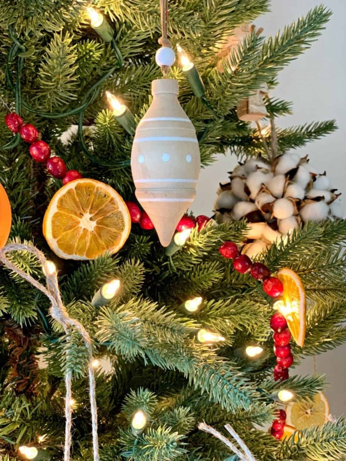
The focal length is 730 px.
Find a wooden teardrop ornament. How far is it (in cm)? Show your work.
Pixel: (165, 160)
Edge pixels: (165, 78), (165, 245)
Apparent span = 245 - 78 = 167 px
Real span ≈ 12.1 cm
Distance from the camera = focal length · real span / apparent span = 730 · 12.1 / 167 = 52.9 cm
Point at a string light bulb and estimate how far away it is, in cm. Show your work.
Pixel: (208, 336)
Edge pixels: (196, 334), (225, 339)
Apparent span = √((225 - 196)² + (339 - 334)²) = 29 px
Real span ≈ 2.3 cm
Distance from the camera = focal length · real span / apparent span = 730 · 2.3 / 29 = 57.9 cm
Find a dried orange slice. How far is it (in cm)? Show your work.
Pixel: (86, 220)
Edge pixels: (43, 230), (128, 210)
Apparent span = √((128 - 43)² + (230 - 210)²) = 87 px
Real span ≈ 7.1 cm
Distance from the camera = focal length · real span / apparent span = 730 · 7.1 / 87 = 59.6 cm
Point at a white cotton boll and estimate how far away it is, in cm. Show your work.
Pixel: (315, 211)
Edge pixels: (300, 214), (329, 208)
Apparent span = √((329 - 300)² + (214 - 208)²) = 30 px
Real span ≈ 2.8 cm
Distance from the camera = focal length · real span / apparent span = 730 · 2.8 / 30 = 68.1 cm
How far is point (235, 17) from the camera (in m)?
0.624
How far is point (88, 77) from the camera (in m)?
0.640
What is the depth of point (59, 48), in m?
0.575
